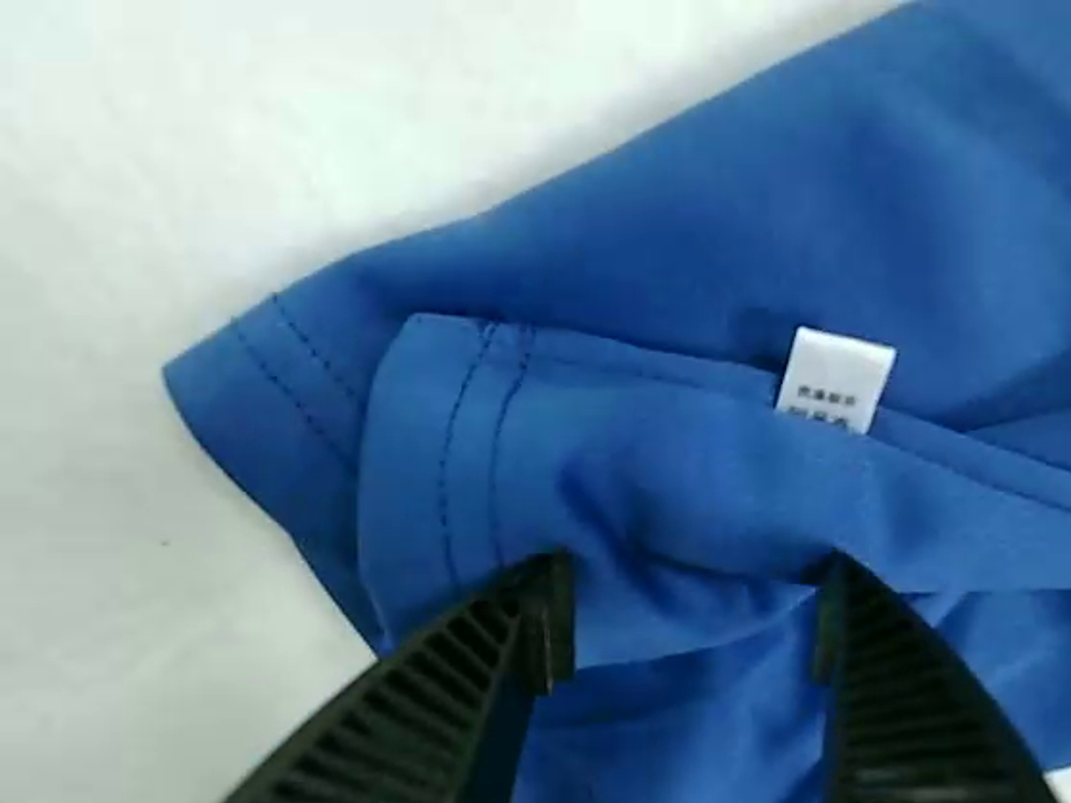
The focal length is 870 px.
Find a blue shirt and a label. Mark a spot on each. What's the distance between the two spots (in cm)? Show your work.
Blue shirt: pixel (1000, 231), depth: about 12.8 cm
Label: pixel (837, 379), depth: about 13.2 cm
Gap in the image plane: about 3.1 cm
Depth gap = 13.2 - 12.8 = 0.4 cm
Straight-line distance = sqrt(gap in the image plane^2 + depth gap^2) = sqrt(3.1^2 + 0.4^2) = 3.1 cm
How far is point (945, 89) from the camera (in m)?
0.120
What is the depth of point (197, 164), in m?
0.124
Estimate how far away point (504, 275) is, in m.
0.128
